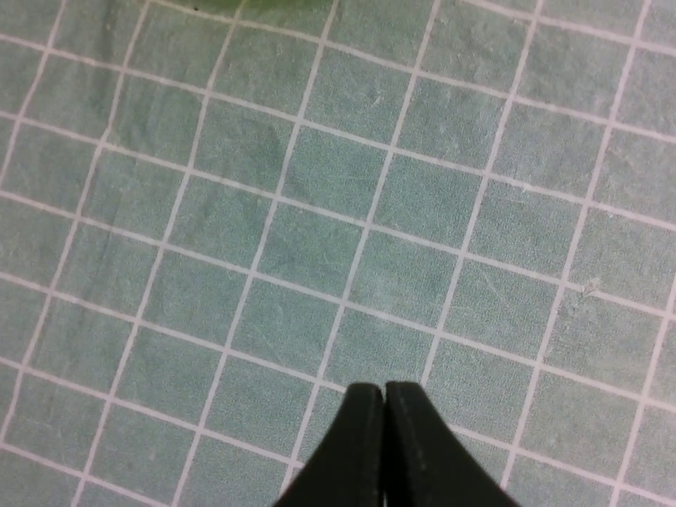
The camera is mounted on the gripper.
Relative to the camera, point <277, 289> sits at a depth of 12.5 in.
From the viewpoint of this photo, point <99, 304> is 12.9 in away.
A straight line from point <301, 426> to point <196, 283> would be 3.5 in long.
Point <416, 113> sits 12.4 in from the camera.
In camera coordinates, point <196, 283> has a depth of 12.7 in.
